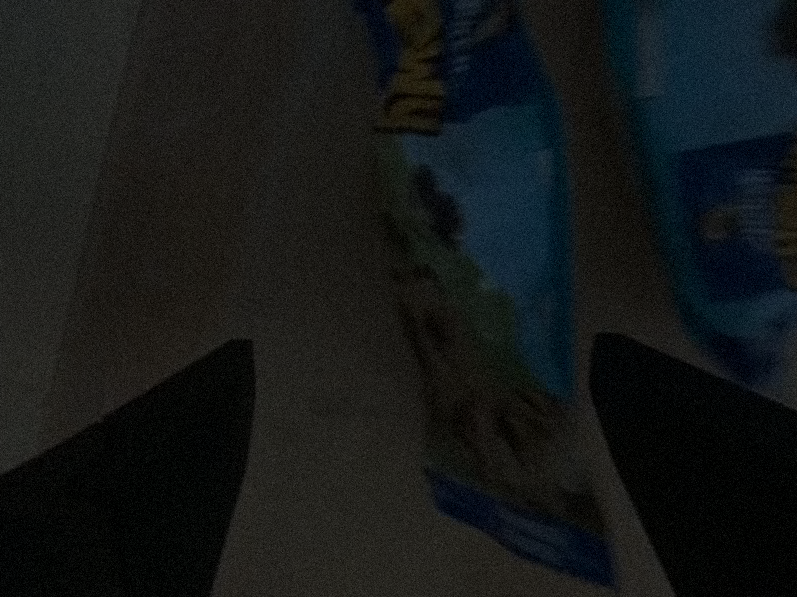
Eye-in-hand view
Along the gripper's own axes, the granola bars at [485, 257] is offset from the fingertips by 0.9 cm to the right, 1.9 cm up and 0.2 cm back.
